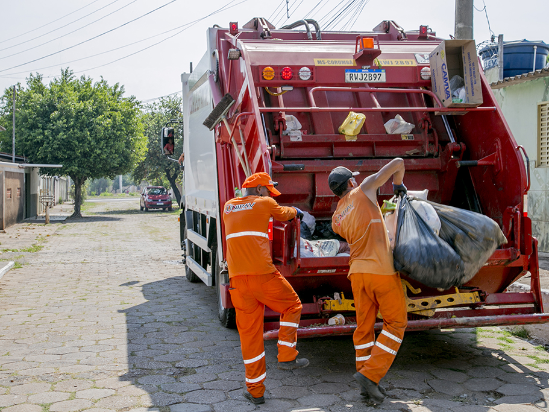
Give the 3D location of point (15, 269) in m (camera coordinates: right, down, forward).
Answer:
(-4.45, 1.10, 9.70)

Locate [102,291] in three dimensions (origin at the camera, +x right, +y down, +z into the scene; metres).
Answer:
(-2.36, 1.16, 7.68)

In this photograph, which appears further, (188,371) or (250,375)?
(188,371)

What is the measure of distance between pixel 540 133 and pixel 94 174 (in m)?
20.8

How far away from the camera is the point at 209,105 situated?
603 centimetres

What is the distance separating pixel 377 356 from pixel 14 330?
3.79m

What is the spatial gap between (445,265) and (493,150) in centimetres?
156

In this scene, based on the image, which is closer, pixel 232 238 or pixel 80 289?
pixel 232 238

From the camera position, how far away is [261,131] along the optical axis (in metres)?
4.37

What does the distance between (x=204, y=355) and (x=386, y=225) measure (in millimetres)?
1941

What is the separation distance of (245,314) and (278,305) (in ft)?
0.75

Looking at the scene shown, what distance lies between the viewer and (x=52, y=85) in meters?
25.4

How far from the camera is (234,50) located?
496 centimetres

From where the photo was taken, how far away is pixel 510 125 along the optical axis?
1029cm

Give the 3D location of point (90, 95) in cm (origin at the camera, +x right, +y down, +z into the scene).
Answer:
(-851, -509, 2595)

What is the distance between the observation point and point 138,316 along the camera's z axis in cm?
612

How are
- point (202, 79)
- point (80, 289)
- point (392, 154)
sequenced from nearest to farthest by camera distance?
point (392, 154) < point (202, 79) < point (80, 289)

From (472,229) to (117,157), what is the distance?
23.7 m

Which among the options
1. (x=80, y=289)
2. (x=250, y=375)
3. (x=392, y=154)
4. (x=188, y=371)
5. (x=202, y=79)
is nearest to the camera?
(x=250, y=375)

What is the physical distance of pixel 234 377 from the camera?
4.18 metres

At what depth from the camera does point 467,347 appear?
4.84 metres

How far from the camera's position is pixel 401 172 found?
374 centimetres

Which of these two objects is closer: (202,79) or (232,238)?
(232,238)
